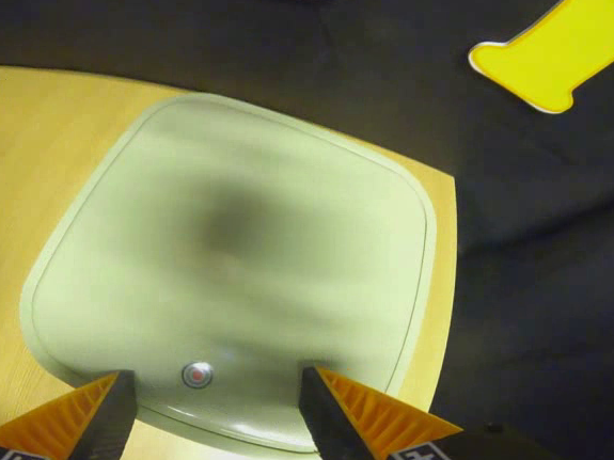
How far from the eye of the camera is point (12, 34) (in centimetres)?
33.3

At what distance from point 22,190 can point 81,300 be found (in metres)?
0.424

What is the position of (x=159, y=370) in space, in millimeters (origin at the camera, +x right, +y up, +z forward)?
(-66, -77, 142)

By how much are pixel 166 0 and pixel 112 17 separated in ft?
0.320

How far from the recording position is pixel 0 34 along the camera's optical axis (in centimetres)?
32.4

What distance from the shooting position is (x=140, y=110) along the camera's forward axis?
0.520 metres

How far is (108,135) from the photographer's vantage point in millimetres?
483

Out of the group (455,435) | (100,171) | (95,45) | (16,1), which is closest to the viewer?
(455,435)

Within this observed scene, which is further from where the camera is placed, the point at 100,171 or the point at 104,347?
the point at 100,171

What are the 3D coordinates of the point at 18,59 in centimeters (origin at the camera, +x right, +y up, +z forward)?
(-53.0, 40.4, 42.5)

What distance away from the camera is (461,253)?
2.527ft

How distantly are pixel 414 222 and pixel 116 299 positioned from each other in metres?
0.187

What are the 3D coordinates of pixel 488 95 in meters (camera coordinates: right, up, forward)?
(0.237, 0.180, 0.354)

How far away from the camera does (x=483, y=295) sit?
664 mm

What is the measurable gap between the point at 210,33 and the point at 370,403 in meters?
0.448

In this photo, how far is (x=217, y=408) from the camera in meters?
0.142

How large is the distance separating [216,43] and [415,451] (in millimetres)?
478

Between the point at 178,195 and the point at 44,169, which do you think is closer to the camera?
the point at 178,195

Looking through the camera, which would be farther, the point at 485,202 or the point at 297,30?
the point at 485,202

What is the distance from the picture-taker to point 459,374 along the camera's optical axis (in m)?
0.618

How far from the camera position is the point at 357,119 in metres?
0.509

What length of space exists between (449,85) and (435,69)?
0.031 metres

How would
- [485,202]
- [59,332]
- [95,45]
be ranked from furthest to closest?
[485,202], [95,45], [59,332]
